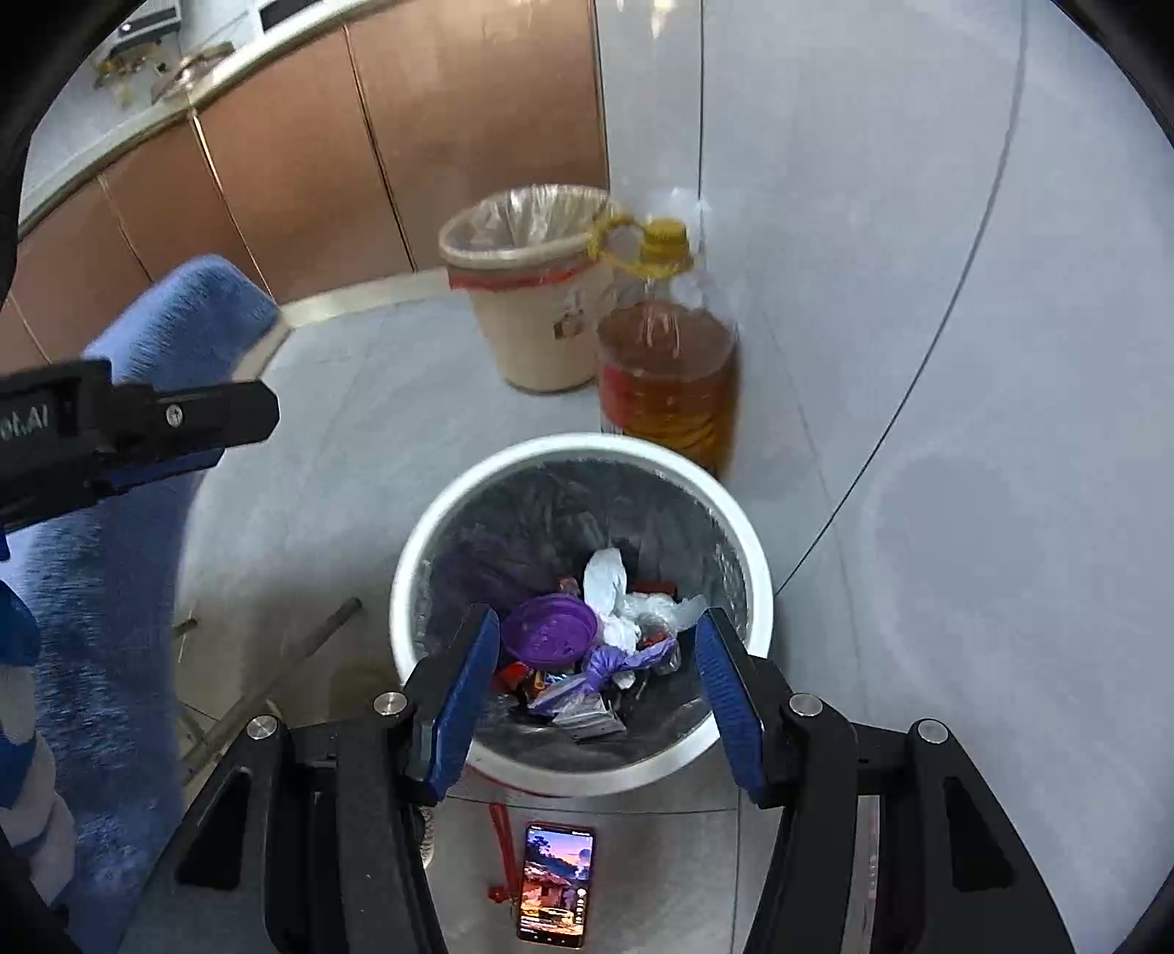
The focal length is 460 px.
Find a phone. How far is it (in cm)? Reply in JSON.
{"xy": [556, 866], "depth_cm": 36.5}
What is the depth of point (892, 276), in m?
0.159
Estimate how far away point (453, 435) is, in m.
0.718
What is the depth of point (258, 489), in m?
0.699
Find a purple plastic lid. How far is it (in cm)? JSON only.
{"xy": [548, 630], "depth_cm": 39.6}
